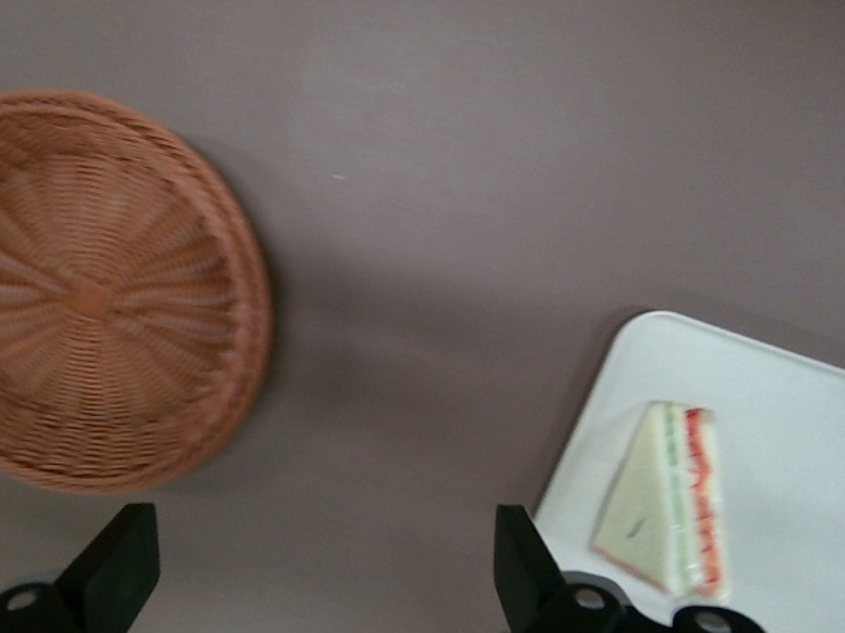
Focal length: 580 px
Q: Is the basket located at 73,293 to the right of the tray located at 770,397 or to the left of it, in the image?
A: left
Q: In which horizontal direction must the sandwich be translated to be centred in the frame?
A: left
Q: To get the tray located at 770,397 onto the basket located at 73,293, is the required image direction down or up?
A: up
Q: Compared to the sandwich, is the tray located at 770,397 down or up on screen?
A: up
